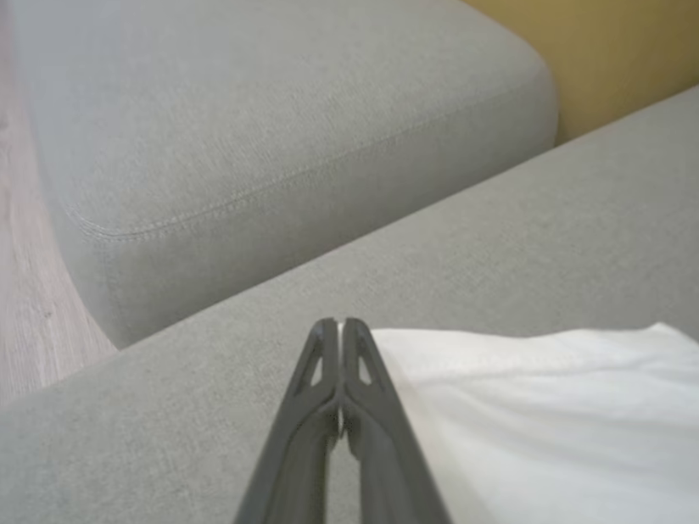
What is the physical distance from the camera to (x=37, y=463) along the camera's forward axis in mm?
186

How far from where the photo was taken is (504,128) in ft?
1.522

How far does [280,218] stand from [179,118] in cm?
13.2

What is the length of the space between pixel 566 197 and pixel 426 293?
0.439ft

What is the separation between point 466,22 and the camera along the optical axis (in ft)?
1.699

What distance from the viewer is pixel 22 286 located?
70.2 centimetres

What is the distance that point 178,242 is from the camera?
1.111ft

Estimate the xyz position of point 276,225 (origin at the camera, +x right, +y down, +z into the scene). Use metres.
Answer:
(-0.064, -0.032, 0.369)

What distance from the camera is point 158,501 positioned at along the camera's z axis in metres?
0.168

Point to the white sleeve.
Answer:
(558, 431)

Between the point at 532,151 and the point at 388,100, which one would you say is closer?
the point at 388,100

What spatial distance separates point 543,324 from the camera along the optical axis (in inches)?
8.53

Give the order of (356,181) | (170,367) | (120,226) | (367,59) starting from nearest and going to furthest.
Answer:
1. (170,367)
2. (120,226)
3. (356,181)
4. (367,59)

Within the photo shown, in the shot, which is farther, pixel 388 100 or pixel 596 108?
pixel 596 108

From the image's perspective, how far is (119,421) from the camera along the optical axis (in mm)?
199

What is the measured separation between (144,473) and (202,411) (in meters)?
0.036

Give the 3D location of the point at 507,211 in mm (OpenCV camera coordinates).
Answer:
(107, -34, 289)

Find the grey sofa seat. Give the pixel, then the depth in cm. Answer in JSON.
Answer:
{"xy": [473, 252], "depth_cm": 25.9}

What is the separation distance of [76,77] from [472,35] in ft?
1.432
